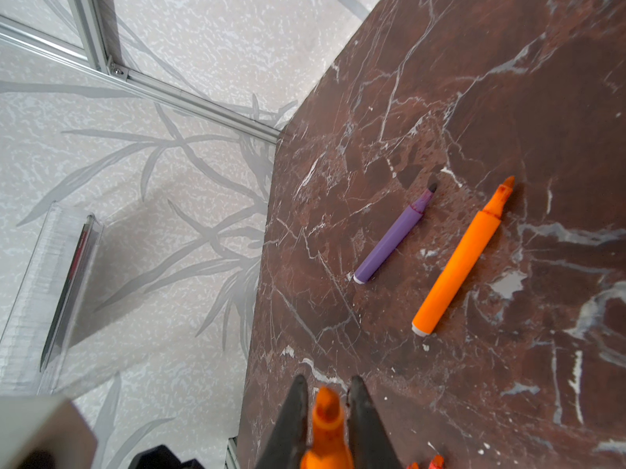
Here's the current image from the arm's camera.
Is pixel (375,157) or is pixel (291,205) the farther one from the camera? pixel (291,205)
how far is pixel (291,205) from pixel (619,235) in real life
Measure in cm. around 45cm
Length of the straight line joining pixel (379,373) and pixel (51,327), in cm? around 51cm
